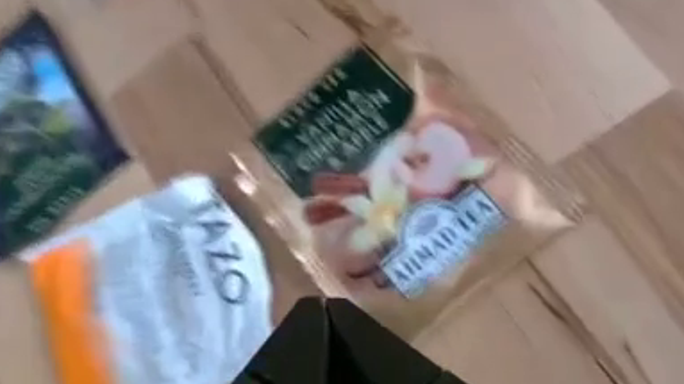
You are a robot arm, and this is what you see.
Q: Say the depth of the green label at (x=336, y=120).
A: The distance between the lens and the green label at (x=336, y=120) is 16.9 cm.
Q: Quick one: depth of the surface at (x=220, y=211)?
A: The photo places the surface at (x=220, y=211) at a depth of 16.8 cm.
Q: How far into the scene is the surface at (x=281, y=59), counting from the camera?
A: Measured from the camera, the surface at (x=281, y=59) is 17.8 cm away.
Q: How far is the surface at (x=558, y=38) from me, looking through this camera?
A: Measured from the camera, the surface at (x=558, y=38) is 15.9 cm away.
Q: Tell me how far into the scene the surface at (x=390, y=336) sits, measured from the camera.
A: In camera coordinates, the surface at (x=390, y=336) has a depth of 8.7 cm.
